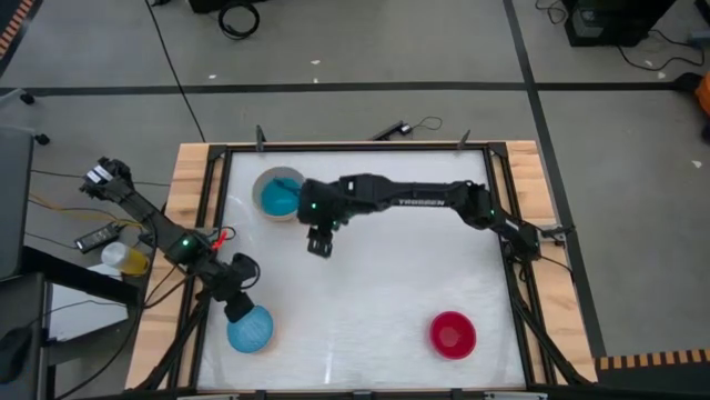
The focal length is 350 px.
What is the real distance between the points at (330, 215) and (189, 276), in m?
0.315
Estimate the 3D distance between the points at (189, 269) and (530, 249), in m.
0.805
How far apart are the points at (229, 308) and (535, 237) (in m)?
0.774
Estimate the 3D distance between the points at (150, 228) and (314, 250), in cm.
33.8
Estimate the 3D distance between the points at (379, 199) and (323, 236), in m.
0.192
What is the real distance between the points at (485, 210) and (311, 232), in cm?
39.0
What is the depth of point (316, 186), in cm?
69.9
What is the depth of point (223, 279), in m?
0.714
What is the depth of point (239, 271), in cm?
82.4
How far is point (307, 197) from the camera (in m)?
0.715
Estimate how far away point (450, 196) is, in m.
0.699
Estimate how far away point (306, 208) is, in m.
0.791
